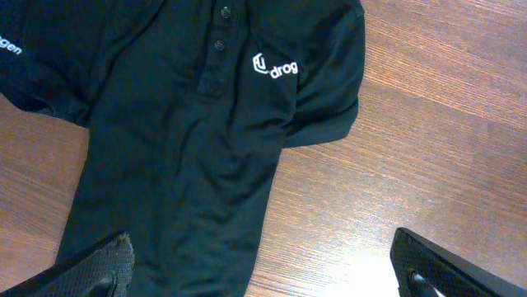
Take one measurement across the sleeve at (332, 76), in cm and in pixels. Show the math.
Real span ≈ 6.5 cm
Opposite edges: (303, 69), (360, 84)
Span in pixels = sqrt((360 - 303)^2 + (84 - 69)^2) = 59 px
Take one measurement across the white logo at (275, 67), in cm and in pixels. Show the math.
Real span ≈ 4.7 cm
Opposite edges: (253, 62), (295, 73)
Span in pixels = sqrt((295 - 253)^2 + (73 - 62)^2) = 43 px
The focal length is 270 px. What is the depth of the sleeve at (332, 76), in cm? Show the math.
Depth = focal length * real span / span in pixels = 270 * 6.5 / 59 = 29.7 cm
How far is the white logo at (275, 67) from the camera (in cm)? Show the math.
Depth = focal length * real span / span in pixels = 270 * 4.7 / 43 = 29.5 cm
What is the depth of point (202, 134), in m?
0.29
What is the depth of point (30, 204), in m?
0.30
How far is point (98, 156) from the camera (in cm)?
28.6
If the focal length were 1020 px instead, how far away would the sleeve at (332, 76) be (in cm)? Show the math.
Depth = focal length * real span / span in pixels = 1020 * 6.5 / 59 = 112.4 cm
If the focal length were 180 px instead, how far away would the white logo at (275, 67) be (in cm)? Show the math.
Depth = focal length * real span / span in pixels = 180 * 4.7 / 43 = 19.7 cm
